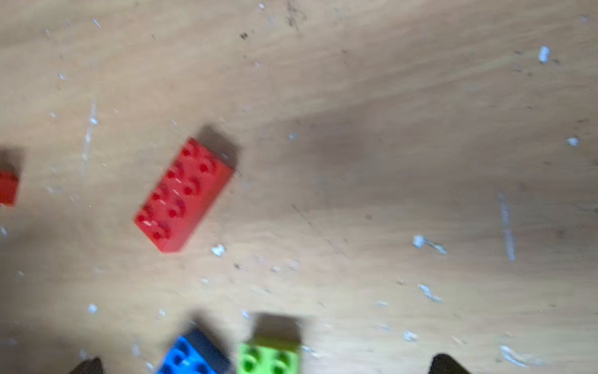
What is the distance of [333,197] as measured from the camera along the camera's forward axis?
0.675ft

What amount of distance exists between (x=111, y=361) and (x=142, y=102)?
17.1cm

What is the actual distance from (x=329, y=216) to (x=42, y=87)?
10.19 inches

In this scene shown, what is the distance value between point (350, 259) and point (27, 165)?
0.863 ft

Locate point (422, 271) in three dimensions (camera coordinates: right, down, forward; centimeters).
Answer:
(6.4, 4.2, 19.2)

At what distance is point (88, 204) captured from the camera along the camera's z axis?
0.235 meters

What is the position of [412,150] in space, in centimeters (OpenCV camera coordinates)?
(6.3, -1.9, 20.2)

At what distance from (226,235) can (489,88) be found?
0.170m

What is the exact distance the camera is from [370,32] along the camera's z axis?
21.7 centimetres

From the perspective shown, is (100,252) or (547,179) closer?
(547,179)

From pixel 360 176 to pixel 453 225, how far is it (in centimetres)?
5.3

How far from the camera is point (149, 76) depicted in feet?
0.795

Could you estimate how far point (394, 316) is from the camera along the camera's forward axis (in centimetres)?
19.0

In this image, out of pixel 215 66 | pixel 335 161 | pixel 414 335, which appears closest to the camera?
pixel 414 335

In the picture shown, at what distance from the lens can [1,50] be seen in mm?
276

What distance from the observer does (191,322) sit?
0.209 meters

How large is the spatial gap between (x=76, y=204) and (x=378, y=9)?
0.247 meters

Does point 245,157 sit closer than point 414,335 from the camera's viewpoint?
No

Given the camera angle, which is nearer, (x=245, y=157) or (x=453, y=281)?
(x=453, y=281)

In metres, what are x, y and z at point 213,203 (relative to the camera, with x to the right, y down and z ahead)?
(-0.057, 0.010, 0.218)

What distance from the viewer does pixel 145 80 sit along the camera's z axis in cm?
24.2

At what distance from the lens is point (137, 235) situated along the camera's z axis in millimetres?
225

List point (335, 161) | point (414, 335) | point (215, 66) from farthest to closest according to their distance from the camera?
point (215, 66) → point (335, 161) → point (414, 335)
